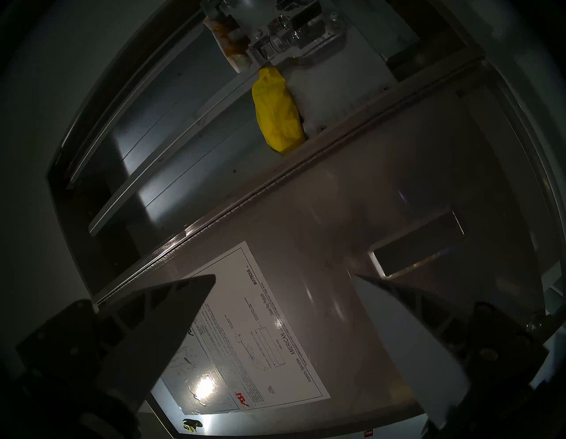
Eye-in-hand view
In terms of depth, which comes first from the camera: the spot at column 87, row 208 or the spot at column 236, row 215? the spot at column 236, row 215
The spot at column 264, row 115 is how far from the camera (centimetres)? 20.6 cm
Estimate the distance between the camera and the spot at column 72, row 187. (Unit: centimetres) 36.2 cm
